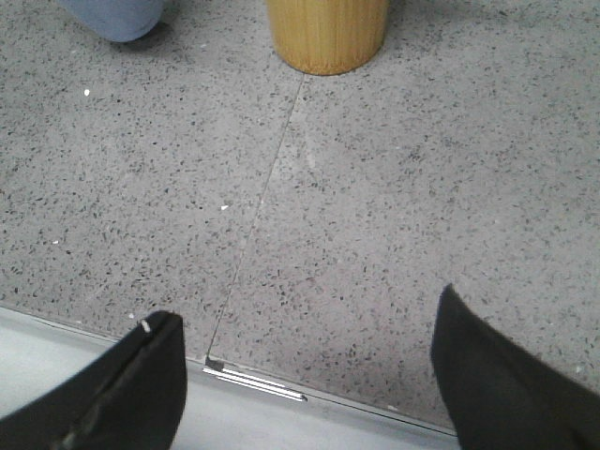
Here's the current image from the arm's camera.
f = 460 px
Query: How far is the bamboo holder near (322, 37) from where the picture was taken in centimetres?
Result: 28.5 cm
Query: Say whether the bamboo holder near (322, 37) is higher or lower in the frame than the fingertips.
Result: higher
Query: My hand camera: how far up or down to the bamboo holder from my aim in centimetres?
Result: up 7.3 cm
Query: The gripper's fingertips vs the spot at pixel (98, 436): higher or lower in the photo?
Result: higher
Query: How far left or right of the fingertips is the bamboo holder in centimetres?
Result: right 1.1 cm
